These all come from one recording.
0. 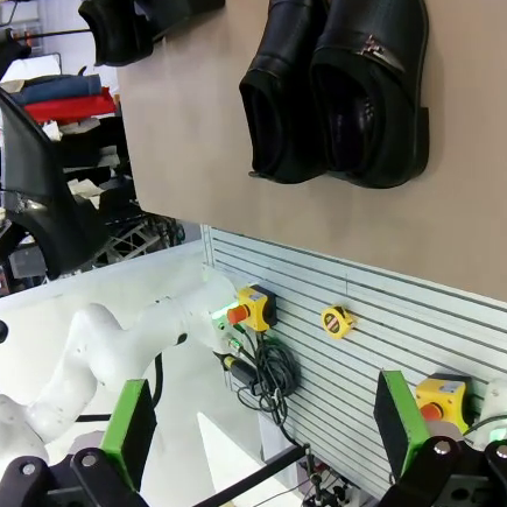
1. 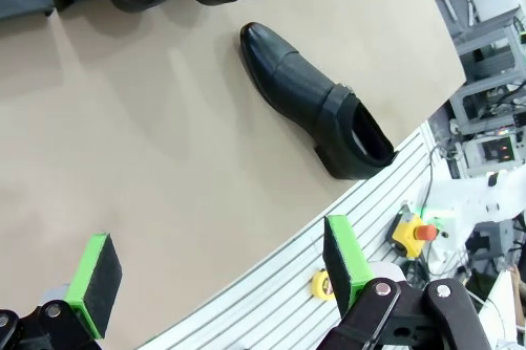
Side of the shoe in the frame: right.
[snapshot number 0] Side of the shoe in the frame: right.
